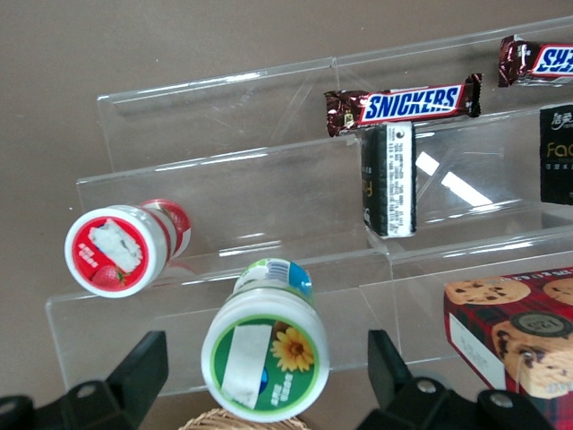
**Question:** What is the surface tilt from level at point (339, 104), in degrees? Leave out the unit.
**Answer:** 22

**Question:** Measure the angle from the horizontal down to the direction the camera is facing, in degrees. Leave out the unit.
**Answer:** 83

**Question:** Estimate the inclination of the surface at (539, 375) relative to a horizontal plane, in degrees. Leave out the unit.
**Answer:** 3

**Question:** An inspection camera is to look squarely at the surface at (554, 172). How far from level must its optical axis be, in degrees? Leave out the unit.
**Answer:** 1

